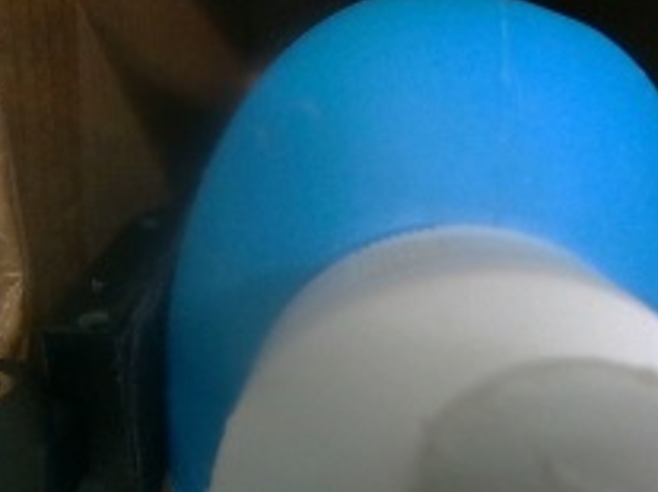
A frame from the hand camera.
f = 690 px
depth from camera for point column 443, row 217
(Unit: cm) It's roughly 6.6 cm from the lens.
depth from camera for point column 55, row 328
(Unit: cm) It's roughly 6.7 cm from the lens.
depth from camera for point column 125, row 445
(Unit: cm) It's roughly 7.0 cm from the lens.
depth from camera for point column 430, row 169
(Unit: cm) It's roughly 6.7 cm from the lens.
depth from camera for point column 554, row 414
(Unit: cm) It's roughly 4.6 cm from the lens.
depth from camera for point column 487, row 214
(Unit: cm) It's roughly 6.7 cm from the lens.
